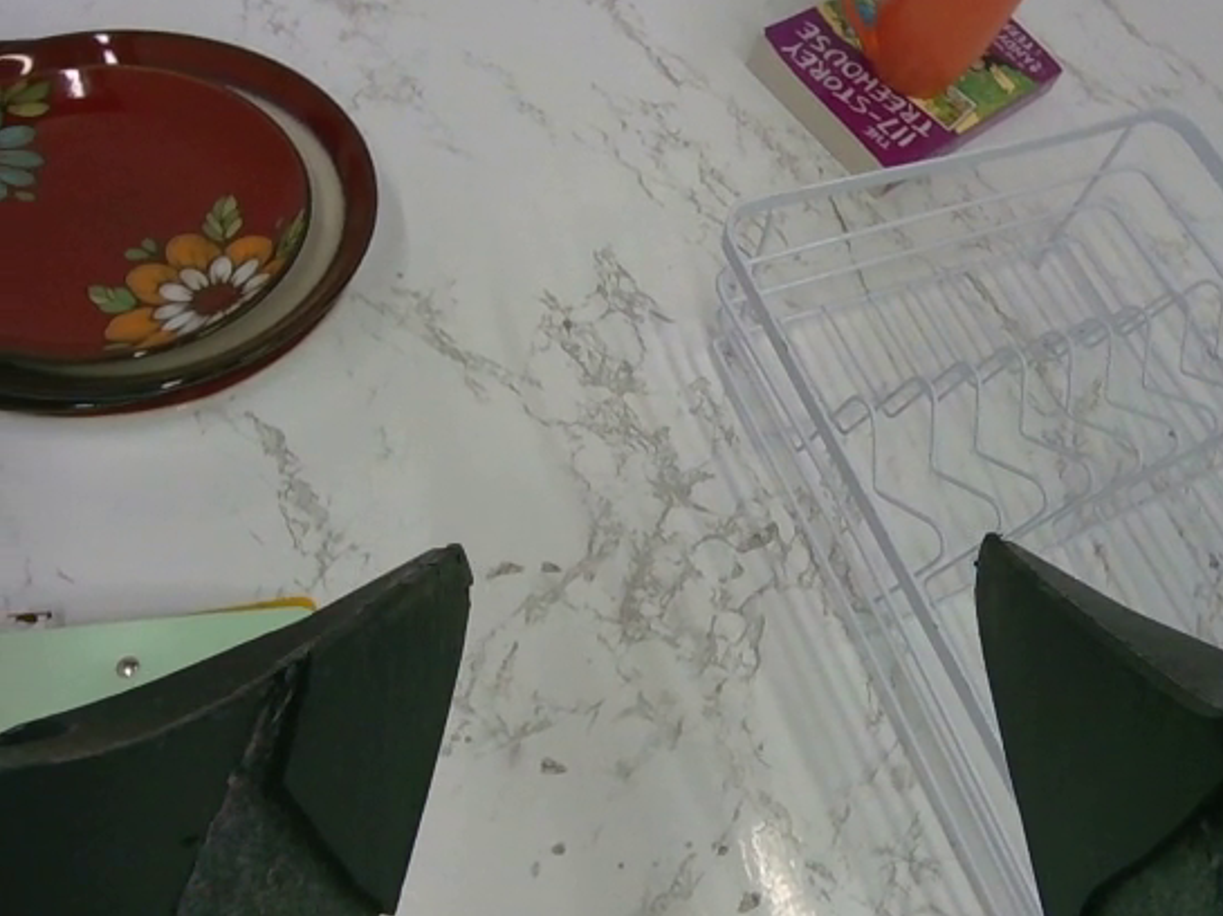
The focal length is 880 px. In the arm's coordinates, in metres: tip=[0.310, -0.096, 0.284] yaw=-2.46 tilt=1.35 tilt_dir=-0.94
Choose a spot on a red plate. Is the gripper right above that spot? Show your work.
Red plate: pixel (155, 196)
Spot straight below the gripper: (586, 771)
Gap right in the picture ≈ -0.208 m
Gap up in the picture ≈ 0.226 m
Picture right, in the arm's axes = (cos(yaw), sin(yaw)) = (cos(-2.46), sin(-2.46)) = (-0.777, -0.630)
Picture up, in the arm's axes = (-sin(yaw), cos(yaw)) = (0.630, -0.777)
Move = gap right * picture right + gap up * picture up = -0.208 * (-0.777, -0.630) + 0.226 * (0.630, -0.777) = (0.304, -0.045) m
Target = tip + move = (0.310, -0.096) + (0.304, -0.045) = (0.614, -0.141) m
Distance to move = sqrt(0.304^2 + (-0.045)^2) = 0.307 m
Lined up (within 0.02 m)? 0.307 >= 0.02, so no
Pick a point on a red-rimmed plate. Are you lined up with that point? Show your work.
Red-rimmed plate: pixel (194, 369)
Spot straight below the gripper: (586, 771)
Gap right in the picture ≈ -0.172 m
Gap up in the picture ≈ 0.141 m
Picture right, in the arm's axes = (cos(yaw), sin(yaw)) = (cos(-2.46), sin(-2.46)) = (-0.777, -0.630)
Picture up, in the arm's axes = (-sin(yaw), cos(yaw)) = (0.630, -0.777)
Move = gap right * picture right + gap up * picture up = -0.172 * (-0.777, -0.630) + 0.141 * (0.630, -0.777) = (0.222, -0.001) m
Target = tip + move = (0.310, -0.096) + (0.222, -0.001) = (0.532, -0.097) m
Distance to move = sqrt(0.222^2 + (-0.001)^2) = 0.222 m
Lined up (within 0.02 m)? 0.222 >= 0.02, so no
